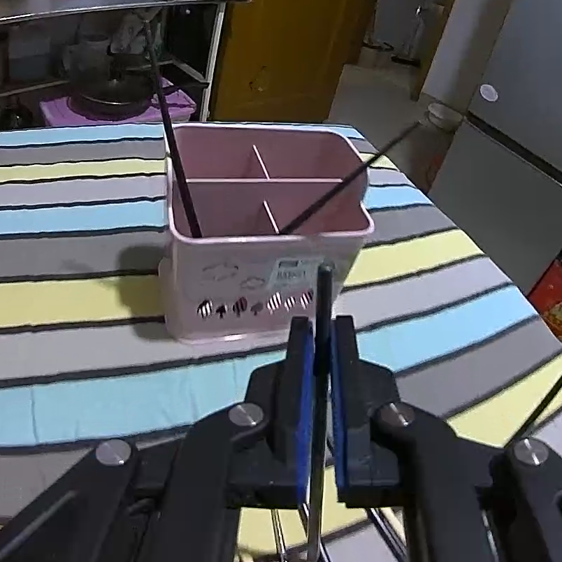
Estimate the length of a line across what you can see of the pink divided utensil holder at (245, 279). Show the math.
Physical size ~ 16.4 cm
Opposite edges: (262, 331), (271, 127)
Size in pixels = sqrt((271 - 262)**2 + (331 - 127)**2) = 204 px
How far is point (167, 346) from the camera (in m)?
0.31
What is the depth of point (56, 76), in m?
1.27
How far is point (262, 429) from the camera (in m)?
0.08
